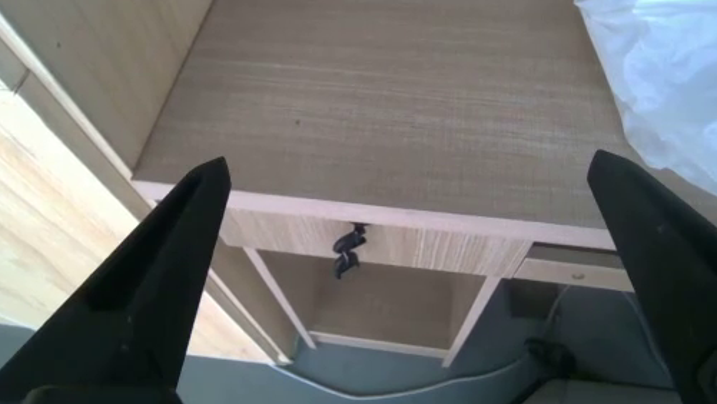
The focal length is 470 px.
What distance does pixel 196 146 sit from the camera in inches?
14.30

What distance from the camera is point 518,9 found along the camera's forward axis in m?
0.43

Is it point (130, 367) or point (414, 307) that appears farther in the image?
point (414, 307)

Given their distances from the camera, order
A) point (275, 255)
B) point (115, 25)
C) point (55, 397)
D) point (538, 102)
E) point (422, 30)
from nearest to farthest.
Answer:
point (55, 397), point (115, 25), point (538, 102), point (422, 30), point (275, 255)

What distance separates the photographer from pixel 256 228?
42.7cm

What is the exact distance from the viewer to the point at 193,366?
0.96 metres

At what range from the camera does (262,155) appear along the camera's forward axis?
1.172 ft

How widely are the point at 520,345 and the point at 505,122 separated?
710 millimetres

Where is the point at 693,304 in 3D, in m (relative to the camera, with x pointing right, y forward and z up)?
(0.062, 0.087, -0.019)

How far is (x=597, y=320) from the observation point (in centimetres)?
96.3

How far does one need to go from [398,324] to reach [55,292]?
0.55m

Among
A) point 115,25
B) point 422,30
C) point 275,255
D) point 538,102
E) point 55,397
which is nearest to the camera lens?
point 55,397

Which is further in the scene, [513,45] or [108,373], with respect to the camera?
[513,45]

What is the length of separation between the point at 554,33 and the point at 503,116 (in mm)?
114

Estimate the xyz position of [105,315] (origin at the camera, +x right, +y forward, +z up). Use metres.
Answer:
(-0.043, 0.080, -0.019)

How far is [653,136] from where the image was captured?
0.33m

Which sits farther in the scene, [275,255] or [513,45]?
[275,255]

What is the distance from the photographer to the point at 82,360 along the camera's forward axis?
73 mm

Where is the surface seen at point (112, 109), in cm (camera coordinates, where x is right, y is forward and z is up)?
(-17.0, 32.2, 6.3)

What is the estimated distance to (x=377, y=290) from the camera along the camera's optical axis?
903mm

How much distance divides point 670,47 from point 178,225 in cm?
31.9

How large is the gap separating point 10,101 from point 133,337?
0.25 meters

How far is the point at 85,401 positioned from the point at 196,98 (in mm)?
355
